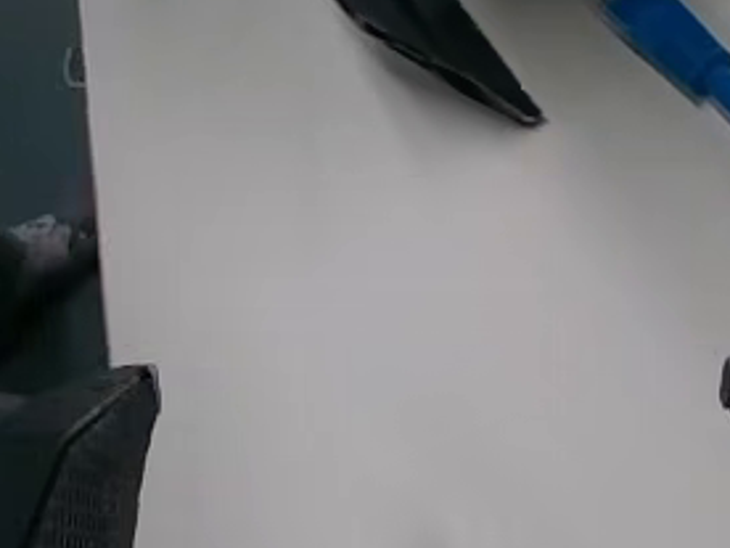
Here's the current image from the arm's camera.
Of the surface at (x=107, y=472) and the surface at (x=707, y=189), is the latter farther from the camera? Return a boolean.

true

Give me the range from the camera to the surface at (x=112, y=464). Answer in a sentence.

The surface at (x=112, y=464) is at a depth of 8.7 cm.

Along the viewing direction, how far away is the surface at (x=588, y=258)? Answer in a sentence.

From where the picture was taken, the surface at (x=588, y=258) is about 19.1 cm away.

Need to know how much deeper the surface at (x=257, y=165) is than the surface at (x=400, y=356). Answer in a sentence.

The camera's distance to the surface at (x=257, y=165) is greater than its distance to the surface at (x=400, y=356) by 3.5 cm.

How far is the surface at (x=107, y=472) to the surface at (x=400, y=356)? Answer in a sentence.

As the crow flies, the surface at (x=107, y=472) to the surface at (x=400, y=356) is 10.8 cm.

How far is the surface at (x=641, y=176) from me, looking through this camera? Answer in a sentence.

The photo places the surface at (x=641, y=176) at a depth of 19.7 cm.

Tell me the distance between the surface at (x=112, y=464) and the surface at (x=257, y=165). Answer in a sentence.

Between the surface at (x=112, y=464) and the surface at (x=257, y=165), the distance is 14.3 cm.

